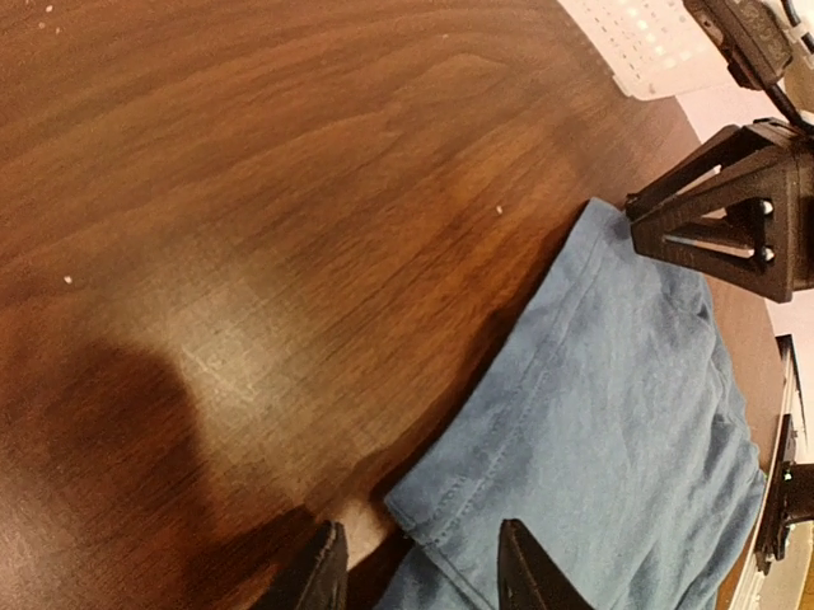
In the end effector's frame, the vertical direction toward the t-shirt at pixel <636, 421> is down.
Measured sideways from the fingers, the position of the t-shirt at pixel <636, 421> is 0.096 m right.
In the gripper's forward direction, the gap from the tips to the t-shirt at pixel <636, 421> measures 0.074 m.
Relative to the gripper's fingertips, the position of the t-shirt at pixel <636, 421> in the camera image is higher.
